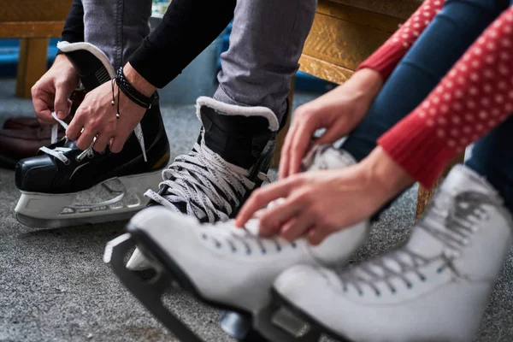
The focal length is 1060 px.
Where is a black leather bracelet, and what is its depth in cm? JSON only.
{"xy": [132, 91], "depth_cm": 145.1}
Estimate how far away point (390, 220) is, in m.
1.85
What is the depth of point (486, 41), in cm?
99.1
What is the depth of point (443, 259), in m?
1.07
